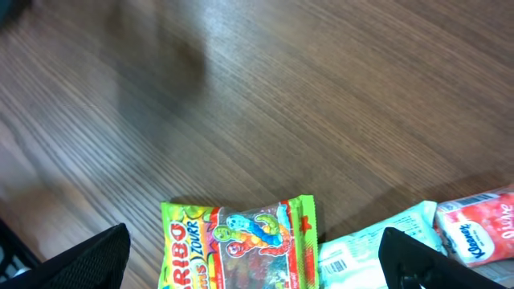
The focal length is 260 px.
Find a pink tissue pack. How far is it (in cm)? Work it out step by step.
Position in the image: (481, 234)
Edge pixels: (471, 196), (486, 262)
Span in pixels = √((486 − 471)² + (262 − 196)²) = 68 px
True span ≈ 5.3 cm
Depth = focal length × true span ÷ span in pixels = 260 × 5.3 ÷ 68 = 20.3 cm
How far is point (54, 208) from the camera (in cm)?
34.5
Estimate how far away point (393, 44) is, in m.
0.262
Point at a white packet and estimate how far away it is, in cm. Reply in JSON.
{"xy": [361, 250], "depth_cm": 23.9}
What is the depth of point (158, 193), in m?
0.312
